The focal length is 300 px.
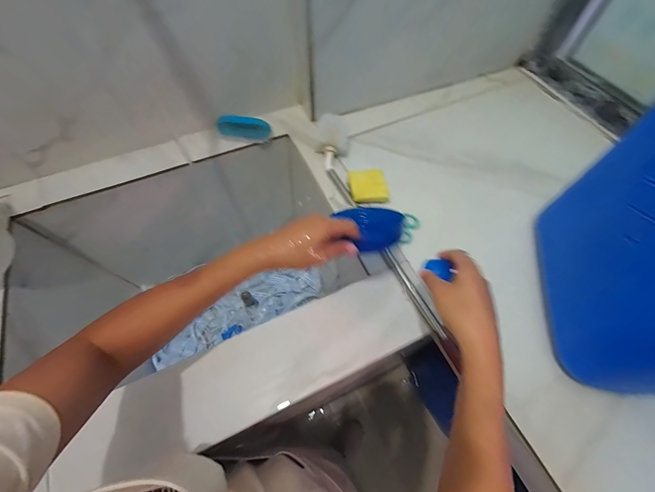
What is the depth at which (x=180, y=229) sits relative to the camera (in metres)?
0.781

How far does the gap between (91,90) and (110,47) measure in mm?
92

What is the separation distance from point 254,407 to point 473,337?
323 millimetres

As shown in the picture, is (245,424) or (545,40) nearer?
(245,424)

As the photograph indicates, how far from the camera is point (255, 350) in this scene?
47.3cm

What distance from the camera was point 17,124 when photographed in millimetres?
497

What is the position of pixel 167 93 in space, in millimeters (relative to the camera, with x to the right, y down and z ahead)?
(-356, -340, 662)

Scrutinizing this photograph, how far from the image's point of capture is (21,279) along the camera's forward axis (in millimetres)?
535

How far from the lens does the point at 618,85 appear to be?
61.0 centimetres

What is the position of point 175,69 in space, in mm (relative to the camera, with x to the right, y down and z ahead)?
(-325, -376, 635)

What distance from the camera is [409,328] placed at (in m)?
0.481

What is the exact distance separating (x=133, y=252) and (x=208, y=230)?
185mm

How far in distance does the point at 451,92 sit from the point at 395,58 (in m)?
0.195

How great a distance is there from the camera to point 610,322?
399mm

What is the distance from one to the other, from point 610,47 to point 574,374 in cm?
65.9

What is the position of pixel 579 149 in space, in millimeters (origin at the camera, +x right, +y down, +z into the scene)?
(535, -205, 630)

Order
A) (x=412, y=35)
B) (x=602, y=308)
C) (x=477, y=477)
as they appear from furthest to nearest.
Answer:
(x=412, y=35)
(x=602, y=308)
(x=477, y=477)

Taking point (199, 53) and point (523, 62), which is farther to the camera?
point (523, 62)

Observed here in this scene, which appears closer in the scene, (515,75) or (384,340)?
(384,340)

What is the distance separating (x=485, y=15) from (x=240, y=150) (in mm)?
618

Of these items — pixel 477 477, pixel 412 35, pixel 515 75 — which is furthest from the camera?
pixel 515 75

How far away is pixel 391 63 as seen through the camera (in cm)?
67.7

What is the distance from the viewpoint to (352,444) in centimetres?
110.2
